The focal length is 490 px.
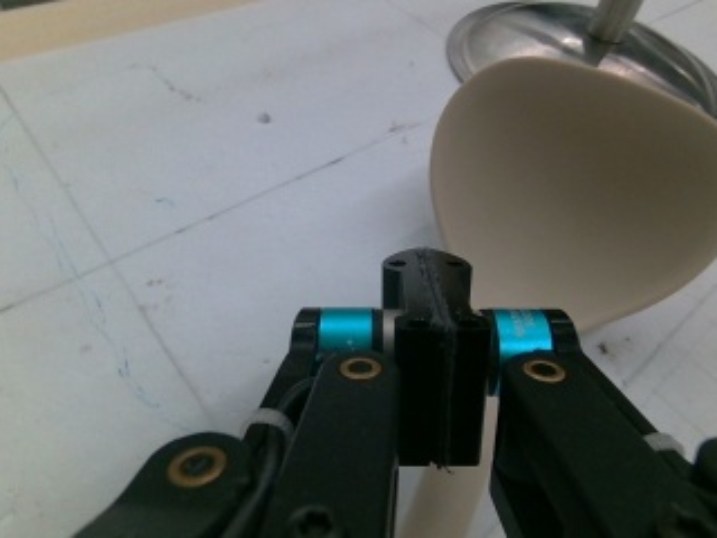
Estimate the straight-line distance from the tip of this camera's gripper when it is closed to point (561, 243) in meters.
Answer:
0.059

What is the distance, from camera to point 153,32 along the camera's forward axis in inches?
9.41

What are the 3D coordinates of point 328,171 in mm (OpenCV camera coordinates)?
(-11, -37, 188)

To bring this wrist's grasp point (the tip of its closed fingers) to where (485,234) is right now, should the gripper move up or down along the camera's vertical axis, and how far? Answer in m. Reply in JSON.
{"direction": "up", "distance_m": 0.018}

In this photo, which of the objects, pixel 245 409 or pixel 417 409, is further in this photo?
pixel 245 409

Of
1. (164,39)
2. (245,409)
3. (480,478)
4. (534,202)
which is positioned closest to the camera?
(480,478)

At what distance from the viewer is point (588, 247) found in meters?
0.143

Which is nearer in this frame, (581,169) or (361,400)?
(361,400)

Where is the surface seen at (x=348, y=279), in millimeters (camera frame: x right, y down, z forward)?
(-3, 3, 157)

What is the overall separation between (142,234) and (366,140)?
0.094 metres

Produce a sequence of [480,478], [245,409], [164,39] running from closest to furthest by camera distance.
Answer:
[480,478] → [245,409] → [164,39]

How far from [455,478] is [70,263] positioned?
0.422 ft

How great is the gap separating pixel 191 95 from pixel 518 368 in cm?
19.1

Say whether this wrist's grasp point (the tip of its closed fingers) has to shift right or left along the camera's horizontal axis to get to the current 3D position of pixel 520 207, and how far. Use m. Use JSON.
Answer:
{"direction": "right", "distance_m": 0.037}

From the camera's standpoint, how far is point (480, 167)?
150 millimetres

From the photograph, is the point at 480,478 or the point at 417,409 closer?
the point at 417,409

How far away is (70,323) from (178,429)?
0.046 m

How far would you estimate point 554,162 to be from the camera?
0.146 m

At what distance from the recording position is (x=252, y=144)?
7.63 inches

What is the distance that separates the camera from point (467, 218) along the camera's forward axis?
5.89 inches

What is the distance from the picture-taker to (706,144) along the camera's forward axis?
0.127 metres

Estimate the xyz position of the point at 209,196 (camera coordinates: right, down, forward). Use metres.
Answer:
(-0.053, -0.026, 0.174)

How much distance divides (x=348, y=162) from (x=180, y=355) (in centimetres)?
9.7

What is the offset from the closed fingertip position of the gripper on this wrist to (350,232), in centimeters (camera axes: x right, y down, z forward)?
(-1.6, -2.0, 5.6)

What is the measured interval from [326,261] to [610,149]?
3.65 inches

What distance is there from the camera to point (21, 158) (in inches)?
7.01

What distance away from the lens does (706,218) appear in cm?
12.9
